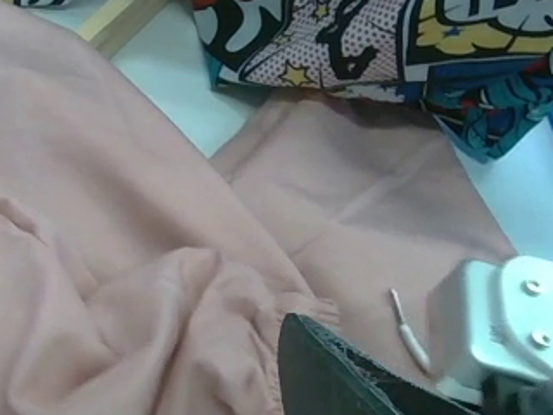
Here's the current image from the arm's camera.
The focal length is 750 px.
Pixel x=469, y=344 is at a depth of 239 mm.
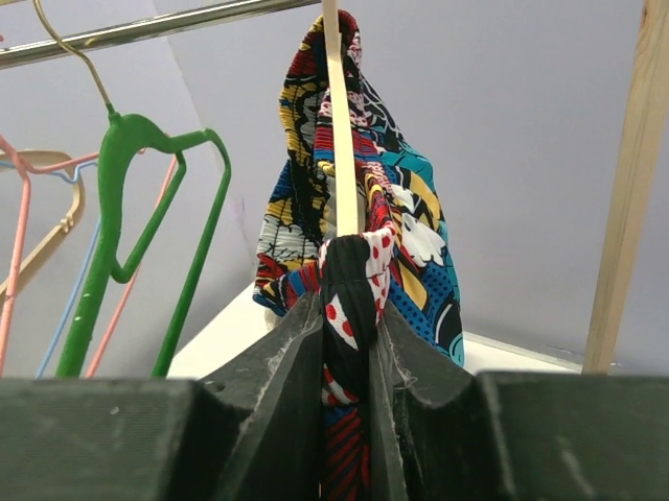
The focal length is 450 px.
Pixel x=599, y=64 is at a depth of 433 mm.
